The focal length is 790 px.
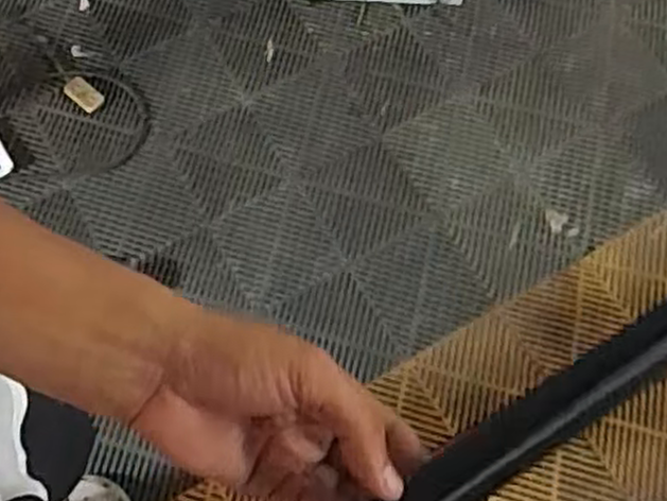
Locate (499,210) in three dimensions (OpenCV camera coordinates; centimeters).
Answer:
(31.0, -8.4, 158.4)

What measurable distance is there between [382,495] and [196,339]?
0.340 feet

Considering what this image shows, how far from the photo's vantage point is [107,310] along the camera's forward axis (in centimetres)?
36.7

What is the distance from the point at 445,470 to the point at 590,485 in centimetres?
119.5

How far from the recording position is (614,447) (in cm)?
149.0

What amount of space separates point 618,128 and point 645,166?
0.09 m

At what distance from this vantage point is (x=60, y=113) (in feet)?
4.87

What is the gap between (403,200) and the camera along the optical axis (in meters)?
1.55

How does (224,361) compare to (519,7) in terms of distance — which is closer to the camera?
(224,361)

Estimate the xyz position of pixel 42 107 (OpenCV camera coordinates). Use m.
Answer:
(-0.576, -0.281, 1.480)

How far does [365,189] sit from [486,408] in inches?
17.19

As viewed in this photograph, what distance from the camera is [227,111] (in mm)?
1528

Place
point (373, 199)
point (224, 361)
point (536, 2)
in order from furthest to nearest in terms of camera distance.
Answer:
point (536, 2)
point (373, 199)
point (224, 361)

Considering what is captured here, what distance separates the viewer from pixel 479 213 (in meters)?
1.58

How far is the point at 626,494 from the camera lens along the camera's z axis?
1475 millimetres

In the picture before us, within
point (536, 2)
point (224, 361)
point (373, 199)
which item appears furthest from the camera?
point (536, 2)

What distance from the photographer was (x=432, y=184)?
1572 mm

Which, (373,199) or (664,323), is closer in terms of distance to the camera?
(664,323)

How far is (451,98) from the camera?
1.62m

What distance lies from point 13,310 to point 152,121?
3.967 ft

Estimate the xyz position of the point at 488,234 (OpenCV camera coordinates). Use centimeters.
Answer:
(28.4, -3.9, 156.5)

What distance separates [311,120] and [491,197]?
375 mm

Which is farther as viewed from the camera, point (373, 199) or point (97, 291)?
point (373, 199)
